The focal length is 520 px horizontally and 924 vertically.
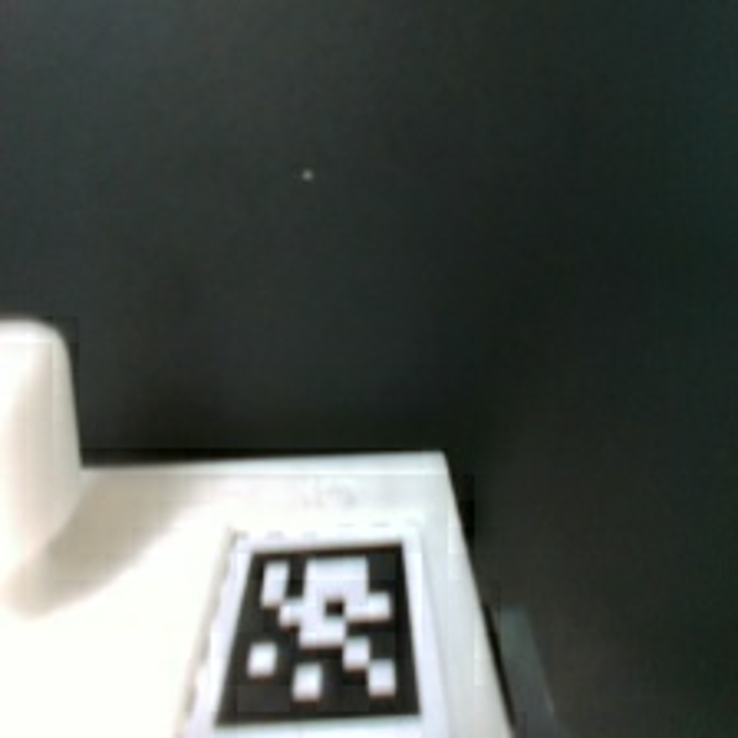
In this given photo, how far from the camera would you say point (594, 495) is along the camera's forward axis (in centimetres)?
9.6

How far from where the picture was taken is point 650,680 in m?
0.103

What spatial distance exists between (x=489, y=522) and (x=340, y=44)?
2.10 inches

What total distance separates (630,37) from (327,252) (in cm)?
5.2

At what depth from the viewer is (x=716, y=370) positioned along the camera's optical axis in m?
0.093

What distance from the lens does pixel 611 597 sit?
9.9 centimetres

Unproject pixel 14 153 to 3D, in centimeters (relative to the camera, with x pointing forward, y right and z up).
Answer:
(8.1, -5.6, 1.8)

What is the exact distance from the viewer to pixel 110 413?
3.46 inches

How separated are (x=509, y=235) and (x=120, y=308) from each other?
0.211ft

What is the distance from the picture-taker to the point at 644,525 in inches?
3.83

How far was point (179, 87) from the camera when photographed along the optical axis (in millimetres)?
80

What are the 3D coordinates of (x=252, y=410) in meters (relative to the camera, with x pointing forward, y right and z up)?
(0.089, -0.021, -0.005)

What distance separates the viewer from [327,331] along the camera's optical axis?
0.289 ft

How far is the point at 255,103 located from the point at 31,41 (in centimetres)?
3.3

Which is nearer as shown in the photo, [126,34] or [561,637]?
[126,34]

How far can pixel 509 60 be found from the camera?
8.3cm

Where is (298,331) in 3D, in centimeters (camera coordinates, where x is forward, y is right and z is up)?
(8.8, -1.3, 0.3)
